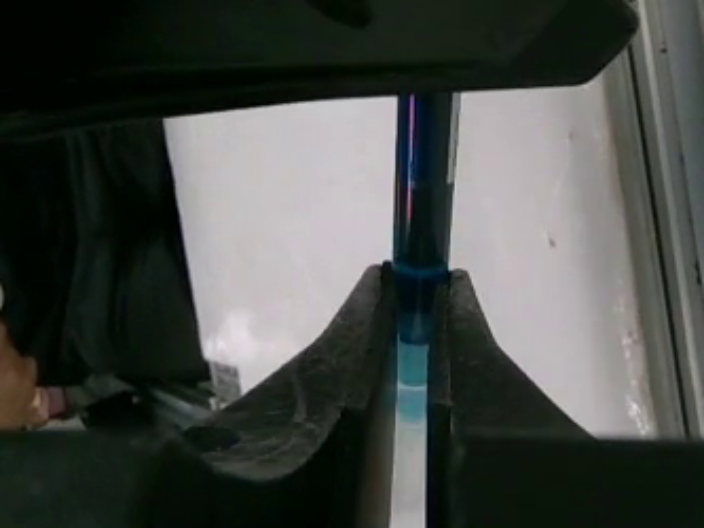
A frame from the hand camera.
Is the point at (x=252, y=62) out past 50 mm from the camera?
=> Yep
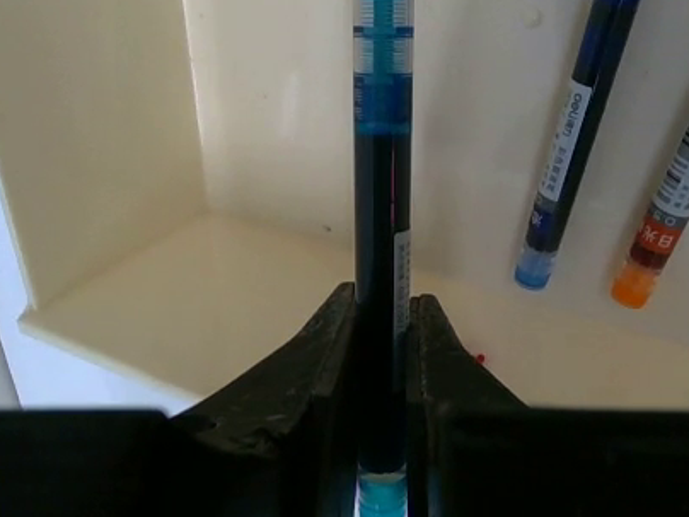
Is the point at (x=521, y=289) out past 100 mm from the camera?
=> Yep
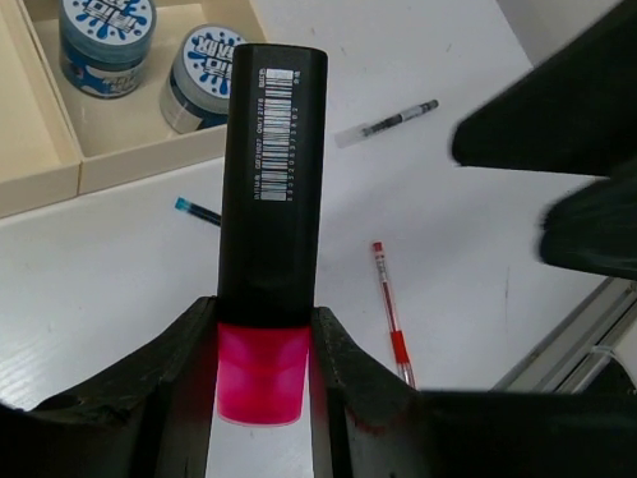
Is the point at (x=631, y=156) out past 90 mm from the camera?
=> Yep
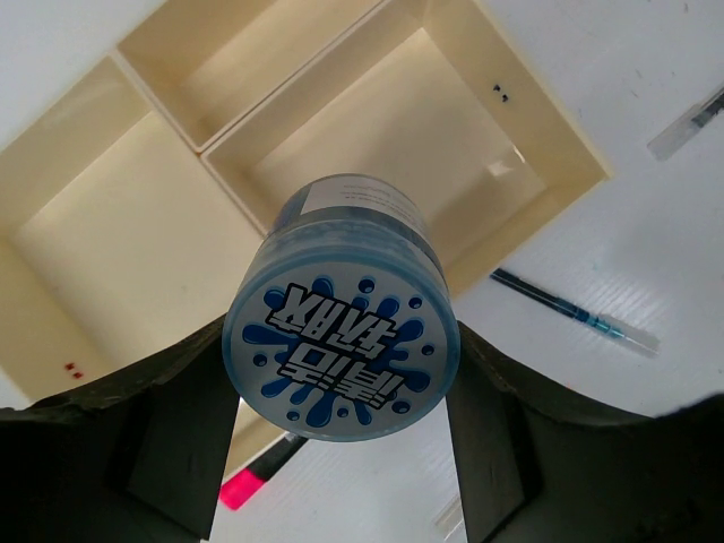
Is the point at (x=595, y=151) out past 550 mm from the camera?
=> Nope
